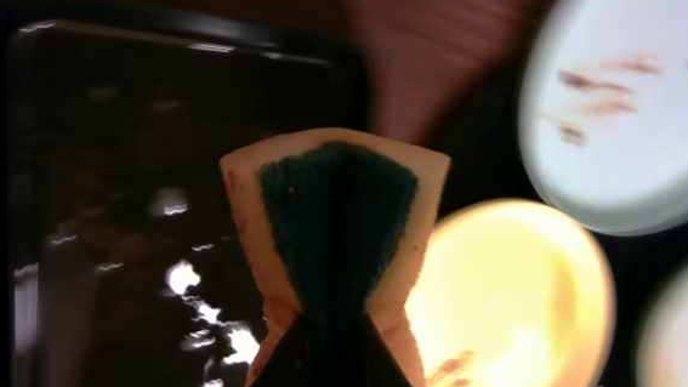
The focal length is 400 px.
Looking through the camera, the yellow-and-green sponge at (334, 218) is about 88 millimetres away.
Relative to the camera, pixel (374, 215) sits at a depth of 89 millimetres.
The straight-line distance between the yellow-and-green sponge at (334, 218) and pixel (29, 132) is 201 millimetres.
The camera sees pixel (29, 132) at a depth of 200 millimetres.
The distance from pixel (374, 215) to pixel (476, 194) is 185 millimetres.
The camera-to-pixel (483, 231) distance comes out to 249 millimetres.
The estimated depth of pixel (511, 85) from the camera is 244 millimetres.
